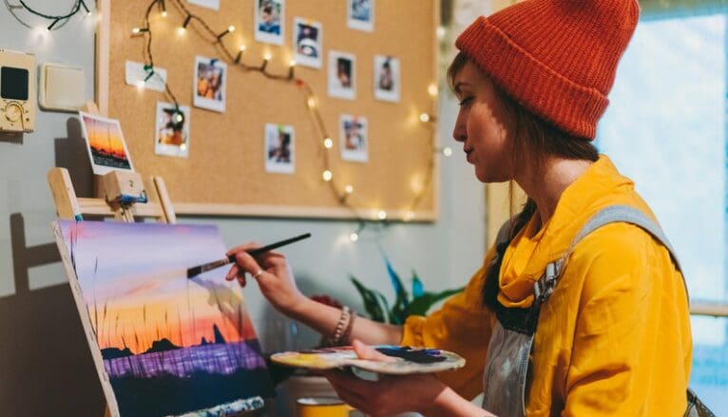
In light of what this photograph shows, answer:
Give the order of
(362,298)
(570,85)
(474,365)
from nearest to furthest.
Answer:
(570,85), (474,365), (362,298)

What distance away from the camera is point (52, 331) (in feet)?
4.76

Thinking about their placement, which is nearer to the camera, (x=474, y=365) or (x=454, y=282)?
(x=474, y=365)

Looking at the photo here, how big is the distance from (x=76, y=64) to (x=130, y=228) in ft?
1.29

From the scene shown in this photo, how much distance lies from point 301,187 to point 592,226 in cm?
94

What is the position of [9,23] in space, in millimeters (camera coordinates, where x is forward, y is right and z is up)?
(1400, -654, 343)

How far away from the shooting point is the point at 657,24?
209 centimetres

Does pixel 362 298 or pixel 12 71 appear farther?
pixel 362 298

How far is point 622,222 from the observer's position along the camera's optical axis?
1159 millimetres

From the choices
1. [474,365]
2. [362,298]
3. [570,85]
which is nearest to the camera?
[570,85]

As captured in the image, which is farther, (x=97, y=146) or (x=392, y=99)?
(x=392, y=99)

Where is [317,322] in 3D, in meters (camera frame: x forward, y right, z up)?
(1.58, -0.10, -0.24)

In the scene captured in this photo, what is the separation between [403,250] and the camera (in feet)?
7.37

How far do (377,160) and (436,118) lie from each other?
0.94ft

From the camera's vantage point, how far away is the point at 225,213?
176 centimetres

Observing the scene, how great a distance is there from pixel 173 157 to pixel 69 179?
0.34 m

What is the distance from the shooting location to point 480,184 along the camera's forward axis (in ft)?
7.91

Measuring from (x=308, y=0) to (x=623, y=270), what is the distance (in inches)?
47.0

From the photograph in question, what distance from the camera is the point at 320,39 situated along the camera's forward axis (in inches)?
78.8

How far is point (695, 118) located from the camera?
2021 mm

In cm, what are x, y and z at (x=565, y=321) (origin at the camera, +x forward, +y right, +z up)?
(114, 30, -17)

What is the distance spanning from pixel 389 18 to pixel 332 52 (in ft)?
0.90

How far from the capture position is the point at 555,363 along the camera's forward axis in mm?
1148
